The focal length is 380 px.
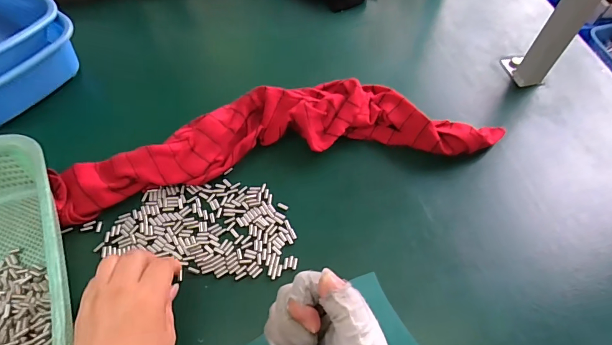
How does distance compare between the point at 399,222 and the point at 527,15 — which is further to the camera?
the point at 527,15

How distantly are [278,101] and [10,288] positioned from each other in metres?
0.357

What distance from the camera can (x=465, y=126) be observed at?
488mm

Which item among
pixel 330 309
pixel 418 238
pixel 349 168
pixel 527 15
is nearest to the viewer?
pixel 330 309

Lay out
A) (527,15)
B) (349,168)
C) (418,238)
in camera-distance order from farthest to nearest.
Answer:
1. (527,15)
2. (349,168)
3. (418,238)

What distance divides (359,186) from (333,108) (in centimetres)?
10.8

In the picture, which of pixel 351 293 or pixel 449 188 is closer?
pixel 351 293

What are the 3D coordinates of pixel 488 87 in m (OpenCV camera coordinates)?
(0.275, -0.128, 0.576)

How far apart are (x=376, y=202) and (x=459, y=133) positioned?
0.451 ft

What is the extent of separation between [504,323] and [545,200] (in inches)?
6.71

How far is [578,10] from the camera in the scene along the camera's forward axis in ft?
1.546

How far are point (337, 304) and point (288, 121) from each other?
0.282 metres

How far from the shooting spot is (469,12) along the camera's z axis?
26.63 inches

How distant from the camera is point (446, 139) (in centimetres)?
48.9

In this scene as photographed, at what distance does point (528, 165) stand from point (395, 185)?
7.17 inches

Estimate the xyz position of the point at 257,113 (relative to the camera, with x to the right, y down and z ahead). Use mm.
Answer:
(-64, -78, 507)

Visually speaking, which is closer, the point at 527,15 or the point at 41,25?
the point at 41,25

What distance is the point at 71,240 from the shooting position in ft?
1.426

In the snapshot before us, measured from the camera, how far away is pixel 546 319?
0.402 metres

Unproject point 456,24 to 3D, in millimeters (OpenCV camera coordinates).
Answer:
(259, -254, 656)

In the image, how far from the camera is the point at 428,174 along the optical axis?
496mm

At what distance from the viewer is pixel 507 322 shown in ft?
1.325

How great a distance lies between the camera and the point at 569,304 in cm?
40.8
